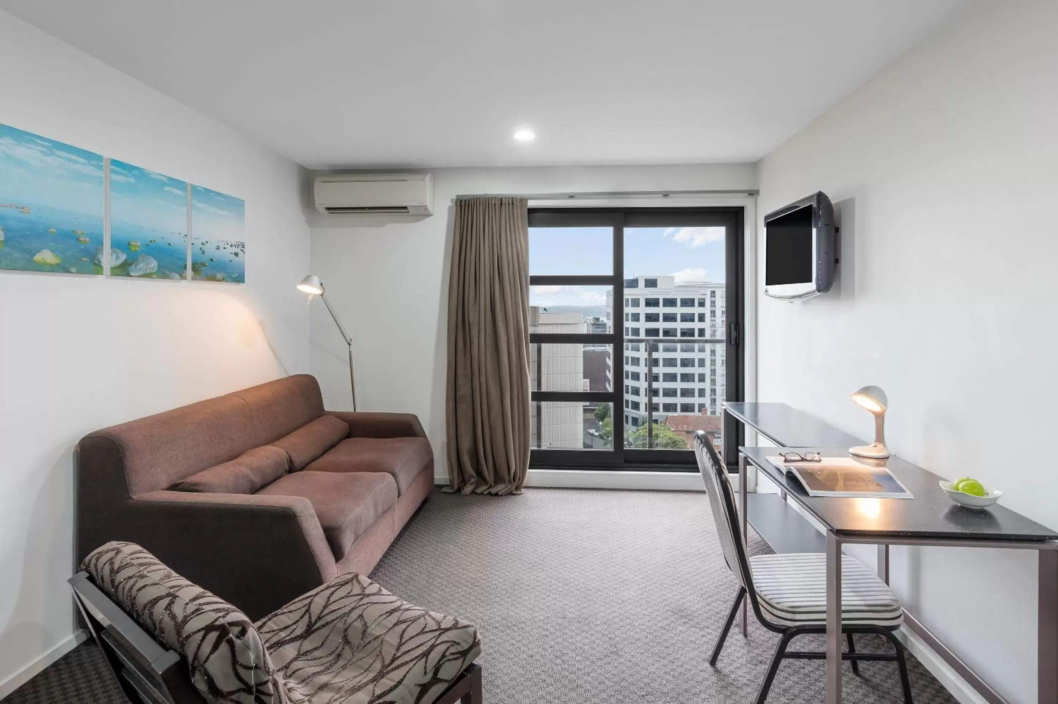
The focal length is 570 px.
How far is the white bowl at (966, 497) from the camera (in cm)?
165.7
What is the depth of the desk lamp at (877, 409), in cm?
219.5
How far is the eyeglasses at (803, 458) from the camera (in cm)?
216.4
